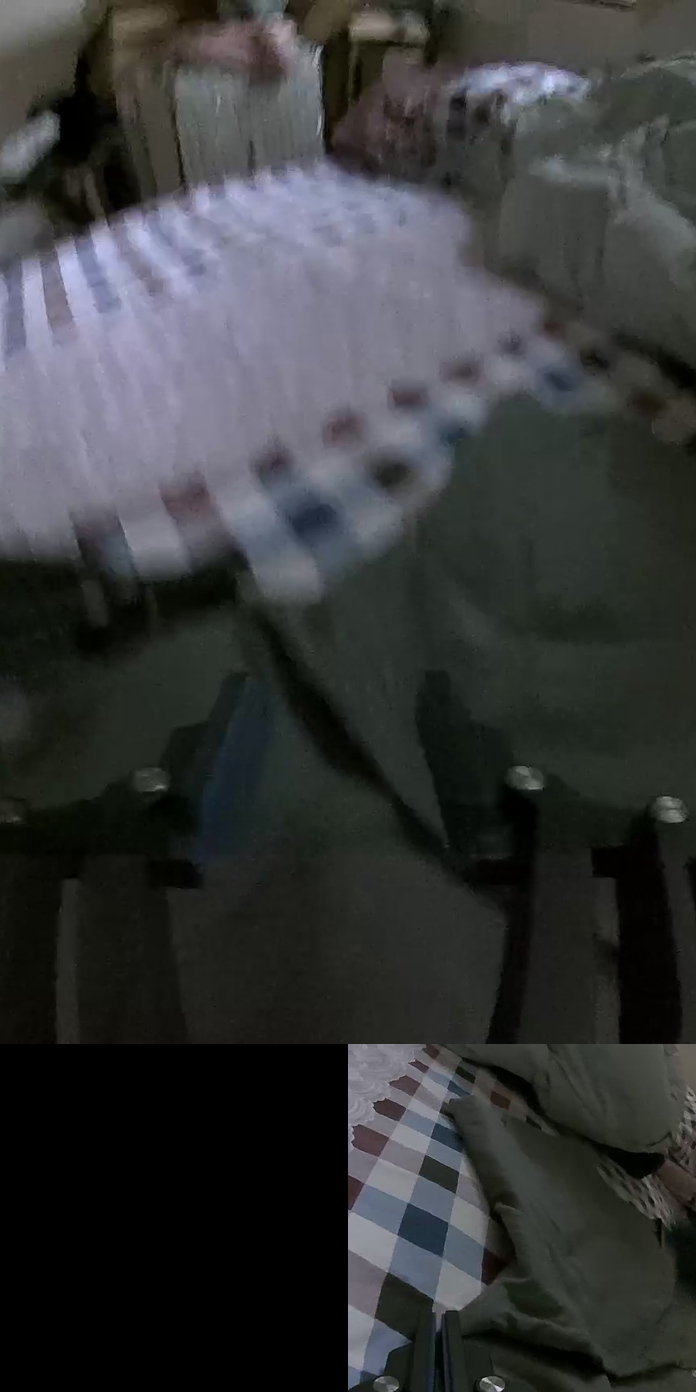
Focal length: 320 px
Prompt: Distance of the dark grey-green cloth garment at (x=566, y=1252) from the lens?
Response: about 23.1 centimeters

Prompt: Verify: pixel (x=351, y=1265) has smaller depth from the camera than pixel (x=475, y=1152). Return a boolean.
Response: true

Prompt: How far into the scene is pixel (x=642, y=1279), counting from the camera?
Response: about 31.1 centimeters

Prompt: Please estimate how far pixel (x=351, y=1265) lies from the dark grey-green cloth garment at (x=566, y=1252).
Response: about 15.5 centimeters

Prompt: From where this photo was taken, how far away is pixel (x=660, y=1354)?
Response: about 24.7 centimeters

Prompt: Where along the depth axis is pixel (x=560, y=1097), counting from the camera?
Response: about 36.6 centimeters

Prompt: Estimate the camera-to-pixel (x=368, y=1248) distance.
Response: about 12.4 centimeters

